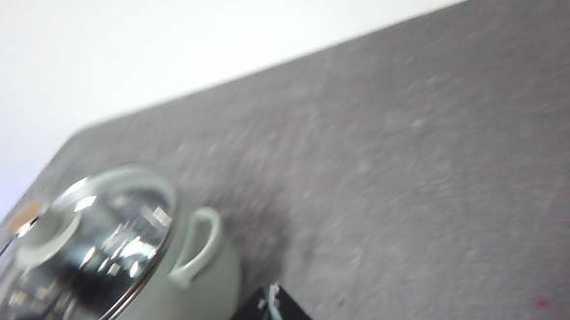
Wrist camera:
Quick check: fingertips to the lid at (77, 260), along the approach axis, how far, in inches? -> 13
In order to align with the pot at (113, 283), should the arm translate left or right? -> left
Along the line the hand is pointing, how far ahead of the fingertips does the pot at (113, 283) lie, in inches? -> 12
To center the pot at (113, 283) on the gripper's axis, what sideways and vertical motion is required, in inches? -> left by 7; down by 7
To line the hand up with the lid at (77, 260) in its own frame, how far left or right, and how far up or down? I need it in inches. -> left by 8; down by 6
